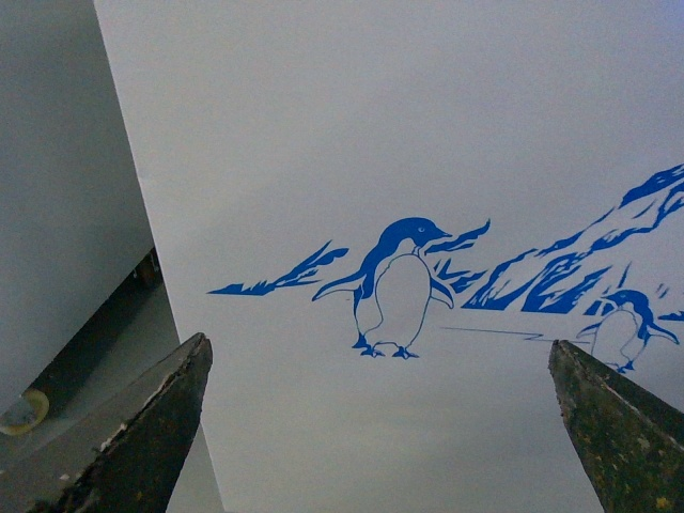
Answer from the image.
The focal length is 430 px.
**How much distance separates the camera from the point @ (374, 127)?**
0.237 m.

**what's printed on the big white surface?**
It has a blue drawing of penguins in front of jagged, icy-looking mountains.

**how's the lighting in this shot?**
Dim, with darker edges

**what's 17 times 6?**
102

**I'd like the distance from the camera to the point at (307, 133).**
0.242 m.

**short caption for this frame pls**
Gripper facing a white panel with penguin art

